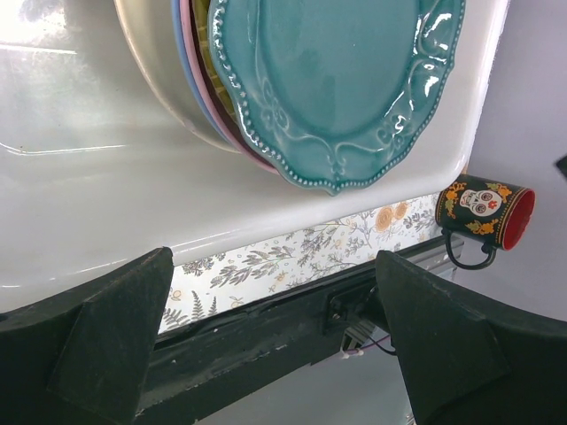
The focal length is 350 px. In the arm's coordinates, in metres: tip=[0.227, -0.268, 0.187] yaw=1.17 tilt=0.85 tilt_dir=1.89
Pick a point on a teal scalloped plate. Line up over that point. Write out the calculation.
Teal scalloped plate: pixel (333, 83)
Going straight down, the gripper lands at: (217, 226)
Error right in the picture: about 0.089 m
Error up in the picture: about 0.070 m
Picture right, in the arm's axes = (cos(yaw), sin(yaw)) = (cos(1.17), sin(1.17)) = (0.390, 0.921)
Picture up, in the arm's axes = (-sin(yaw), cos(yaw)) = (-0.921, 0.390)
Move = error right * picture right + error up * picture up = 0.089 * (0.390, 0.921) + 0.070 * (-0.921, 0.390) = (-0.030, 0.109) m
Goal = tip + move = (0.227, -0.268) + (-0.030, 0.109) = (0.197, -0.159) m
Distance to move = sqrt((-0.030)^2 + 0.109^2) = 0.113 m
Lined up before the move (within 0.02 m)? 0.113 >= 0.02, so no
